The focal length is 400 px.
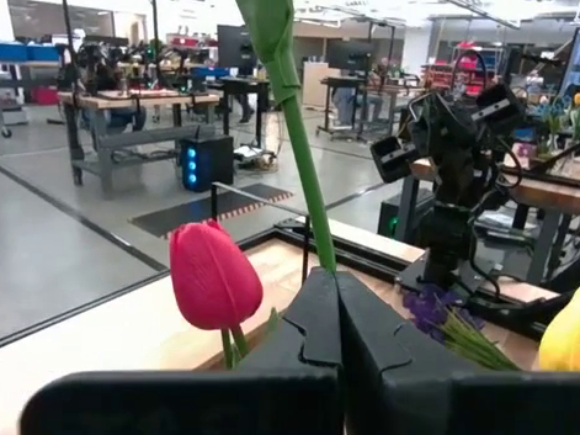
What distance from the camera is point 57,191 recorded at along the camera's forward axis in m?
3.60

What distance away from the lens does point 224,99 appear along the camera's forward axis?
427.7 cm

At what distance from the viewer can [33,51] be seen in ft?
16.07

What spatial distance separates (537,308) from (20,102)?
6325 mm

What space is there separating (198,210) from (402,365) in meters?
3.43

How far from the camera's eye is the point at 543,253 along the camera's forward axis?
1477 mm

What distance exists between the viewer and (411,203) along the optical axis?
1.80 metres

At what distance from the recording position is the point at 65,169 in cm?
420.8

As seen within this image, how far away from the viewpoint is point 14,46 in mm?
4804

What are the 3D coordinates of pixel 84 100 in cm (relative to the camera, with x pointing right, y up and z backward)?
(-168.0, 95.6, -329.8)

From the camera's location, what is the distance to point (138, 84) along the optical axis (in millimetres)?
3711

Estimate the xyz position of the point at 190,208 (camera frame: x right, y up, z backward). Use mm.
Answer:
(-845, 72, -3420)

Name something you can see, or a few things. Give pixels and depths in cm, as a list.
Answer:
- red tulip (216,274): 15.8 cm

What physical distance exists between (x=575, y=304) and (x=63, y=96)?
4.06 meters

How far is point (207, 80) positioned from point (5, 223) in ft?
7.73

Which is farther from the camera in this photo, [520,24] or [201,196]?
[520,24]

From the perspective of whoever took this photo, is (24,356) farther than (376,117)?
No

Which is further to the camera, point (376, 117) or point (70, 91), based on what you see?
point (376, 117)
